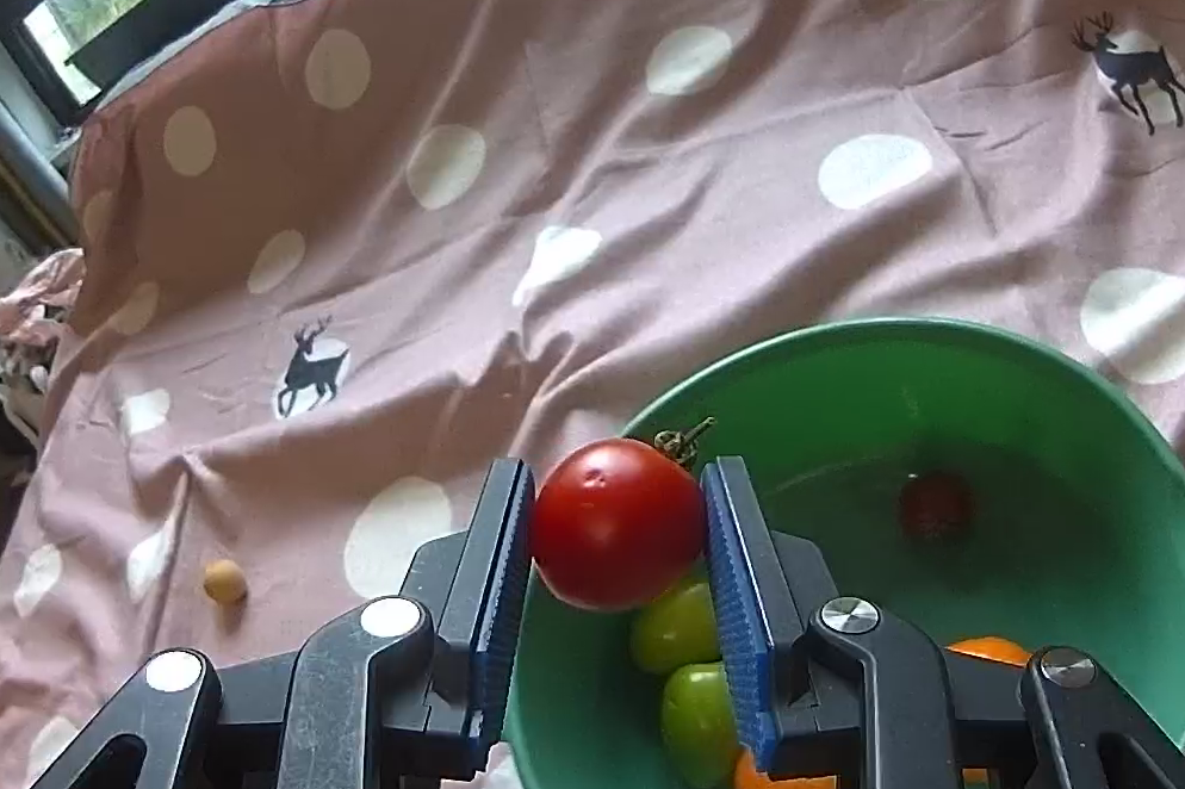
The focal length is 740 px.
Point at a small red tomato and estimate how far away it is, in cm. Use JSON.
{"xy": [619, 528], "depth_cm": 11.1}
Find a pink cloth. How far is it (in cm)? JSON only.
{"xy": [731, 72], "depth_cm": 49.6}
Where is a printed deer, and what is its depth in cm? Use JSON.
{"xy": [1129, 72], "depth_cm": 35.9}
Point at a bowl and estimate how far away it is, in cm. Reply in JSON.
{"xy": [1089, 545], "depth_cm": 20.2}
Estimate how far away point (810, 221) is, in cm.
39.1
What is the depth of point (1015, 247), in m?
0.322
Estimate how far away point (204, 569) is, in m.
0.371
